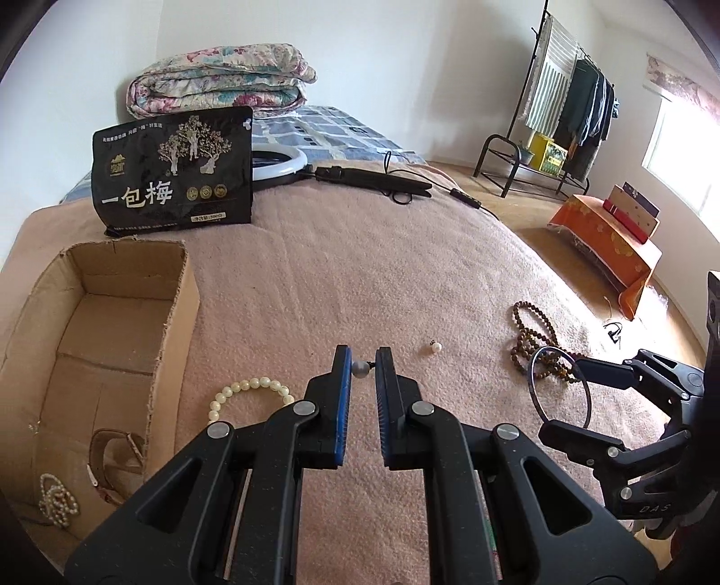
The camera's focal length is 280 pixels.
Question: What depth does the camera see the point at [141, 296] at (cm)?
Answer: Roughly 20.5 centimeters.

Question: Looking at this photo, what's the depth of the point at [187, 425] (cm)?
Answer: Its depth is about 14.7 centimeters.

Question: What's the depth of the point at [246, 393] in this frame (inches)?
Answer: It's roughly 7.0 inches from the lens.

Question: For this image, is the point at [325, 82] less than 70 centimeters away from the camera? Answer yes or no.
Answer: No.

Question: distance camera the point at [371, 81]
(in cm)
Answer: Roughly 133.3 centimeters.

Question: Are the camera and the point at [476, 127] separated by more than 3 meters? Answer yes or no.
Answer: No.

